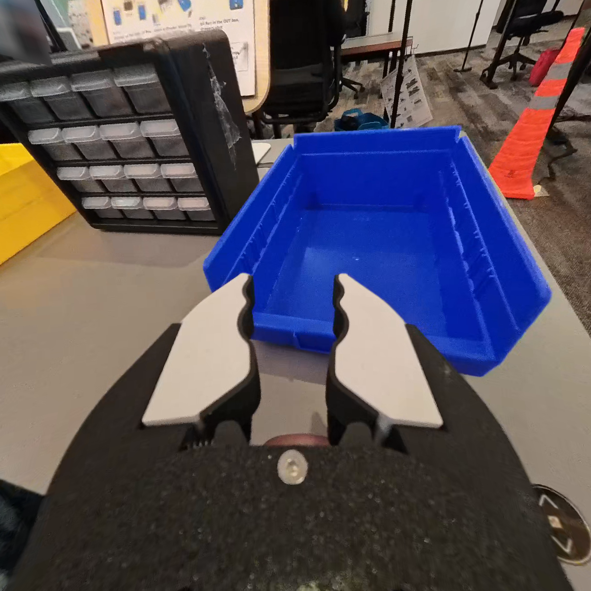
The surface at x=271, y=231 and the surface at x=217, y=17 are 16 in apart.
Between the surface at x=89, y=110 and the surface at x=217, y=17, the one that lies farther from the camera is the surface at x=217, y=17.
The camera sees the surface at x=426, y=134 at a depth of 12 in.
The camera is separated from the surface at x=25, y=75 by 11 in.
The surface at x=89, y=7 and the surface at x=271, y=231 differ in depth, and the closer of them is the surface at x=271, y=231.
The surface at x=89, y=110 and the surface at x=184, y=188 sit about 5 in from each other.
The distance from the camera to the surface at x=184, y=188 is 14 in.
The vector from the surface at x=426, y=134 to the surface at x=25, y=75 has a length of 18 in.
